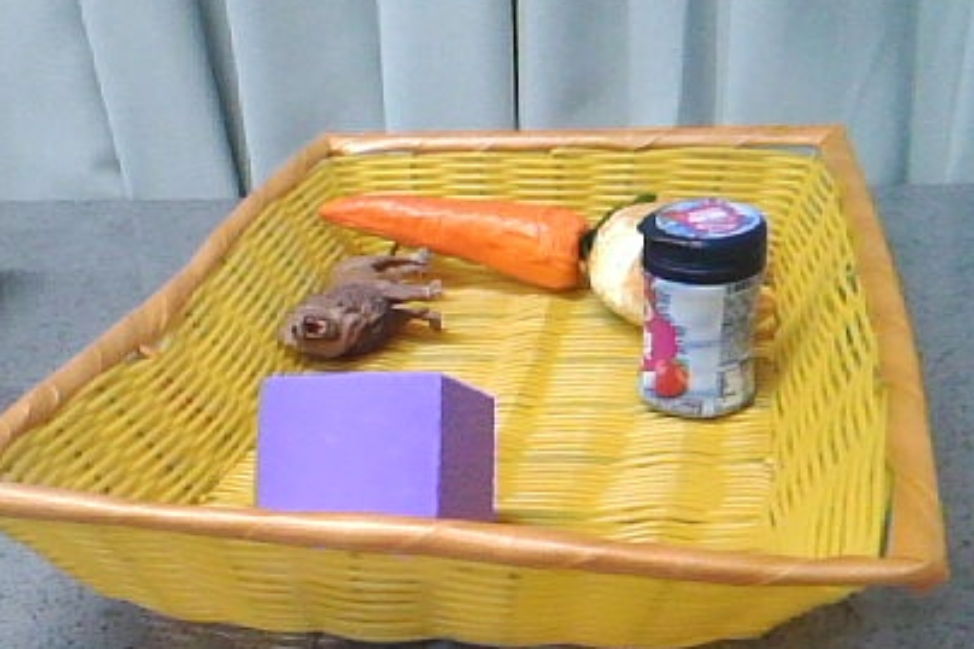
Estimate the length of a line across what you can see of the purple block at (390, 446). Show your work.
Real size: about 7.9 cm
Endpoints: (256, 446), (495, 446)
Size in pixels = 495 - 256 = 239 px
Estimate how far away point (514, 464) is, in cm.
47.6
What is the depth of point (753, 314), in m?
0.473
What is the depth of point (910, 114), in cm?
73.2
